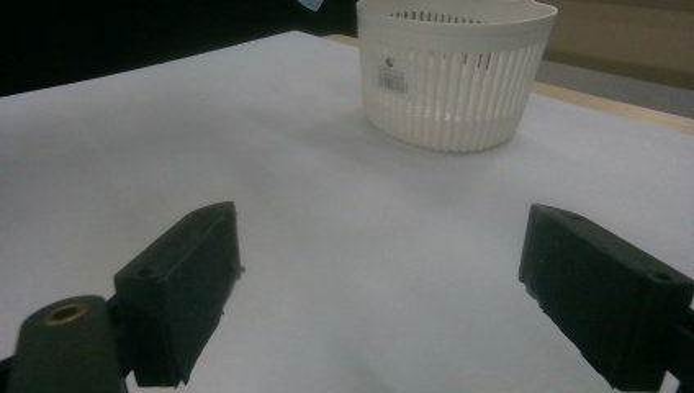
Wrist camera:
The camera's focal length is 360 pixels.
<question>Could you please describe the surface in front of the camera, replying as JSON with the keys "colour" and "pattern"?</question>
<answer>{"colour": "white or pale grey", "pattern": "plain"}</answer>
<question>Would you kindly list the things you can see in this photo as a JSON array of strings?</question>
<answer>["white slatted plastic basket", "two dark gripper fingers", "white surface", "small part of a light blue object at the top edge"]</answer>
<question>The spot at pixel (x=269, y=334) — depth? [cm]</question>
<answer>Roughly 18 cm.</answer>
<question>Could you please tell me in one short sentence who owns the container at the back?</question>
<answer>I'm sorry, but I can't tell who owns it from the photo.</answer>
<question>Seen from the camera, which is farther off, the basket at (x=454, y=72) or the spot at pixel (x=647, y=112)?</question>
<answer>The spot at pixel (x=647, y=112).</answer>
